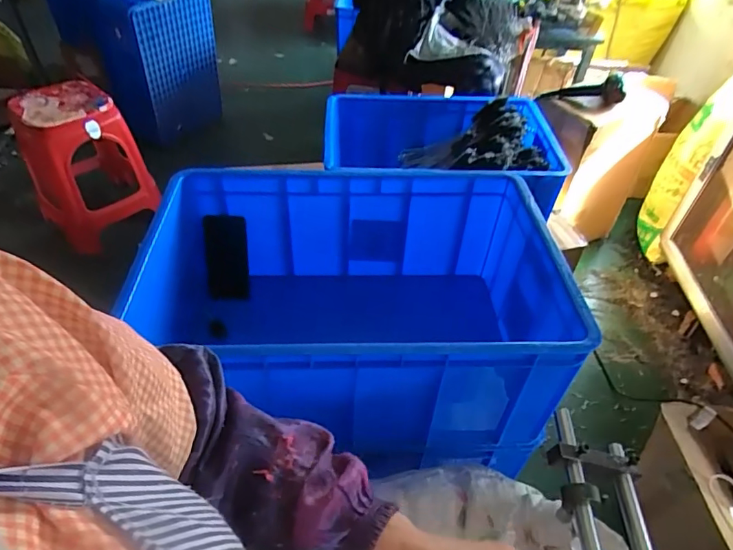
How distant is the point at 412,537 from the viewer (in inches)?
13.38

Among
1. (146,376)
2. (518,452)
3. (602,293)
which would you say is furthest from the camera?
(602,293)

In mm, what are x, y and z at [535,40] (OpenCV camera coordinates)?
(589, -815, 1768)

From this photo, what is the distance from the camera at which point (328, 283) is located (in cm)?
104.4

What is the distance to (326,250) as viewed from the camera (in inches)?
39.38

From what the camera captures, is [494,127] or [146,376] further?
[494,127]

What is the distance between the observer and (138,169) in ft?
6.25

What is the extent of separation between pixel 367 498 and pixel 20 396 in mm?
245

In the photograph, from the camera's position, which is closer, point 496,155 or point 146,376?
point 146,376

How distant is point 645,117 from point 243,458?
1.71 m

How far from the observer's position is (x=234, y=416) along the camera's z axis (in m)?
0.37

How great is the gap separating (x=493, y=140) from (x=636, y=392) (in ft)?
2.85

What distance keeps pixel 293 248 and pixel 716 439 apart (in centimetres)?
109.3

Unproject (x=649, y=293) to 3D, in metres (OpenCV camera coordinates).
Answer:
(1.015, 0.070, 1.769)

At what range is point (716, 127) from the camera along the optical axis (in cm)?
164.4

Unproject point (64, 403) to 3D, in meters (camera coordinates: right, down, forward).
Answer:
(-0.128, 0.055, 0.203)

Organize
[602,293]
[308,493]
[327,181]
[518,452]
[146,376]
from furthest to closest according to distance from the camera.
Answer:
1. [602,293]
2. [327,181]
3. [518,452]
4. [308,493]
5. [146,376]

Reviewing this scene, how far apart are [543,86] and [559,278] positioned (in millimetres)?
1697

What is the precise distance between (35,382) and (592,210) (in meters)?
1.98

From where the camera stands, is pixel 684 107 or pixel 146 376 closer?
pixel 146 376

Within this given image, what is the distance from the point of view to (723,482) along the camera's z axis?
3.321 ft

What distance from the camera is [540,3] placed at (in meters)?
1.73

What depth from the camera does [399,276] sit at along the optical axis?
1.05m
